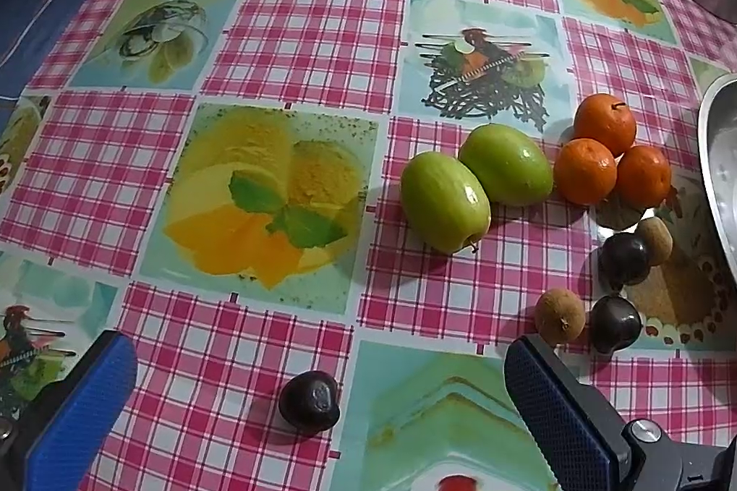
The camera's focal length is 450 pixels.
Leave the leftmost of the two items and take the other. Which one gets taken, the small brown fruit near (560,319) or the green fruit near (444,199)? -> the small brown fruit
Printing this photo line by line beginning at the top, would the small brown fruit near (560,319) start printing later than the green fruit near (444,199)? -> yes
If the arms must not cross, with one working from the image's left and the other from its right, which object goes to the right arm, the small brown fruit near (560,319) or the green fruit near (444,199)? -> the small brown fruit
